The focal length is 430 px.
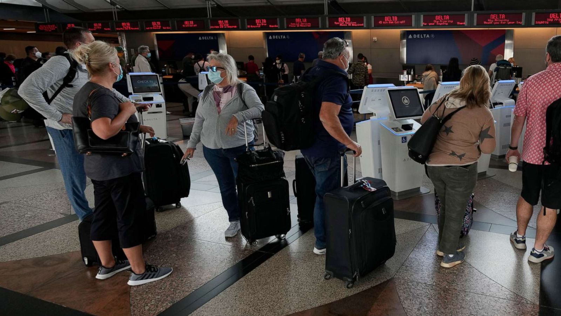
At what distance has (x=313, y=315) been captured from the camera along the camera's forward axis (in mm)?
2508

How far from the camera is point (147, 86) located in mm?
7820

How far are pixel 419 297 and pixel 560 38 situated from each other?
193cm

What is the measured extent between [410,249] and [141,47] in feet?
29.2

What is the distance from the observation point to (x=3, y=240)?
12.5ft

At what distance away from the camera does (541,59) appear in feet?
37.2

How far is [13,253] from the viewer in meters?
3.53

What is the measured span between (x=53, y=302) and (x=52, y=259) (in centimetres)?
72

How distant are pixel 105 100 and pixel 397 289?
2.15 m

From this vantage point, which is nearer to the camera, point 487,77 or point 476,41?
point 487,77

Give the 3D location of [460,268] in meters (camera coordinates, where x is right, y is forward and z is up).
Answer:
(1.26, 2.98, -0.77)

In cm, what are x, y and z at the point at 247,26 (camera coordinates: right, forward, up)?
(-97, 1248, 383)

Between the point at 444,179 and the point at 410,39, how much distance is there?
11233mm

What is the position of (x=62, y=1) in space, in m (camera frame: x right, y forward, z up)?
(-7.76, 15.25, 5.59)

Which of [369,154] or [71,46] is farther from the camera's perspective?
[369,154]

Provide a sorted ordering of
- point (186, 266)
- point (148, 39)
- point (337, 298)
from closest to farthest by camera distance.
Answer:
point (337, 298)
point (186, 266)
point (148, 39)

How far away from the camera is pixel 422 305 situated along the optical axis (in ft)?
8.40

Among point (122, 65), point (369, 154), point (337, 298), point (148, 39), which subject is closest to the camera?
point (337, 298)

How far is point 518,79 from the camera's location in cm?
845

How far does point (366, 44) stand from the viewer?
1379 cm

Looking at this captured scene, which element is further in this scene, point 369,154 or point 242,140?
point 369,154

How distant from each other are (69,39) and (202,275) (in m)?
2.08

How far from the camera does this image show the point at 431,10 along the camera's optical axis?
11.6m
